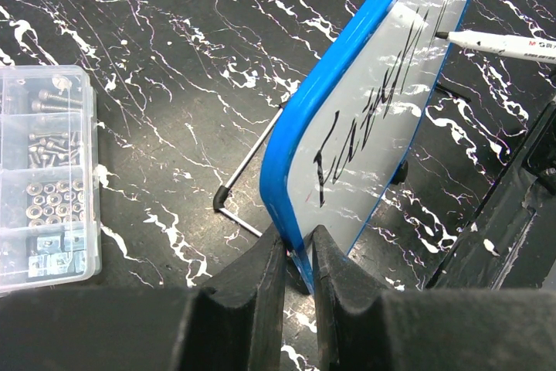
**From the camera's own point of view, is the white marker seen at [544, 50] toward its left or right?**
right

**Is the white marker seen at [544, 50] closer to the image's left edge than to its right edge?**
no

